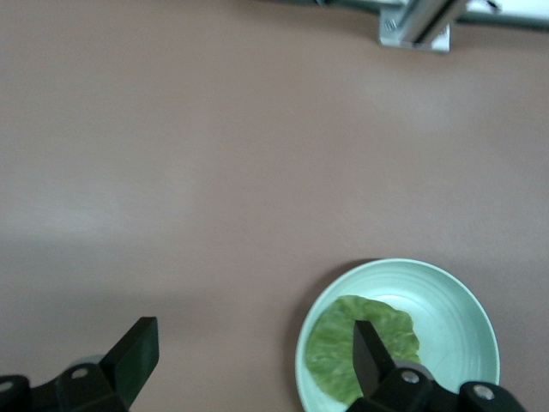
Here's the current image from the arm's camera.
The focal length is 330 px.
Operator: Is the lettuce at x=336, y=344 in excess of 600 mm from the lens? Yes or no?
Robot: no
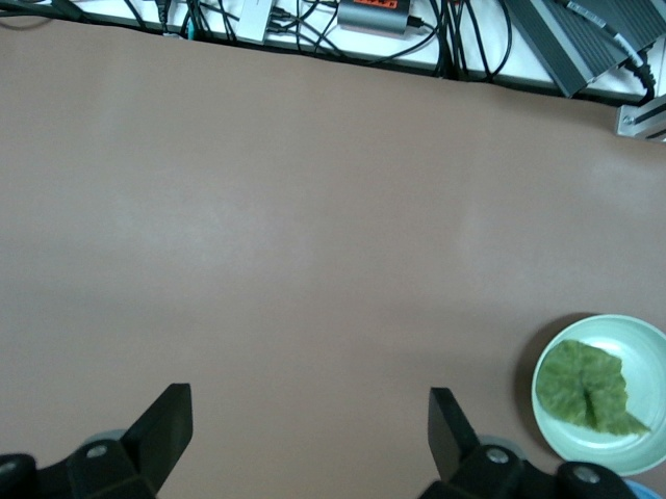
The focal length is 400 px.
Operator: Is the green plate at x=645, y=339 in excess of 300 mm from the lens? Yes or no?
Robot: yes
